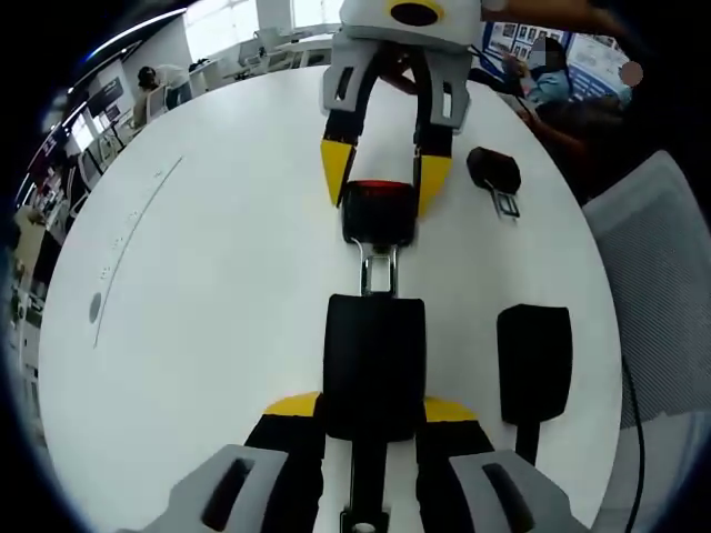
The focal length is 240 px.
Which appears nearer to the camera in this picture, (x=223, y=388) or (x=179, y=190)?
(x=223, y=388)

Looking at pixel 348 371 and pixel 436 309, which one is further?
pixel 436 309

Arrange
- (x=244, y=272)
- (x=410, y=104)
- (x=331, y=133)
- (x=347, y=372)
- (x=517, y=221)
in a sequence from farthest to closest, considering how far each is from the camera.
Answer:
(x=410, y=104) → (x=517, y=221) → (x=244, y=272) → (x=331, y=133) → (x=347, y=372)

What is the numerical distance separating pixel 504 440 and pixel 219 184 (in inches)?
13.15

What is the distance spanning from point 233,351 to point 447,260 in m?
0.161

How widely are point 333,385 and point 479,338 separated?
0.323 feet

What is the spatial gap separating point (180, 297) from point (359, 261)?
0.148m

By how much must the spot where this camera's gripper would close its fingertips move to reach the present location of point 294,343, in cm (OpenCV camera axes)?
(-4.7, -2.2, 2.2)

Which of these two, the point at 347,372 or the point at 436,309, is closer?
the point at 347,372

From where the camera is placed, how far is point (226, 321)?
141 mm

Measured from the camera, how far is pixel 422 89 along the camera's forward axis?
0.384 feet

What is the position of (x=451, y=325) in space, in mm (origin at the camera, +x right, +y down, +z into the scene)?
(55, 26, 144)

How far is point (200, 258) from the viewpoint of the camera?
0.160m

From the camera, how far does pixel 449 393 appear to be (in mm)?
127

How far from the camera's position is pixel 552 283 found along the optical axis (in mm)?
158

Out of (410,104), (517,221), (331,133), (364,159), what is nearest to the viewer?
(331,133)

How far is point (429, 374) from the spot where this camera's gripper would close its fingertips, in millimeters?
39

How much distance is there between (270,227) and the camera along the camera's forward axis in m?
0.171

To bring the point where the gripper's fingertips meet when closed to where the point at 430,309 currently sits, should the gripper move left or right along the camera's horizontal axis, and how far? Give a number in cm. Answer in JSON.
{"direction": "right", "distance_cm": 3.8}

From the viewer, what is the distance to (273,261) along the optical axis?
0.159m

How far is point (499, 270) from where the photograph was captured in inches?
6.33

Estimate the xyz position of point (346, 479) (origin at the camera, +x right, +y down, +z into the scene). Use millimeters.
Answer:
(-12, 115, 104)

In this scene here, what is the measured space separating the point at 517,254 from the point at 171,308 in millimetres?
289

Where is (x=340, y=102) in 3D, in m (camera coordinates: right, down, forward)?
(-0.017, -0.122, 0.122)

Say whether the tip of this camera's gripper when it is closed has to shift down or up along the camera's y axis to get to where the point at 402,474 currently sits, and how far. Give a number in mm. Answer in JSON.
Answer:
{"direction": "down", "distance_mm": 55}

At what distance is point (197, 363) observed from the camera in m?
0.128

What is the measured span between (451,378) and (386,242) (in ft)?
0.320
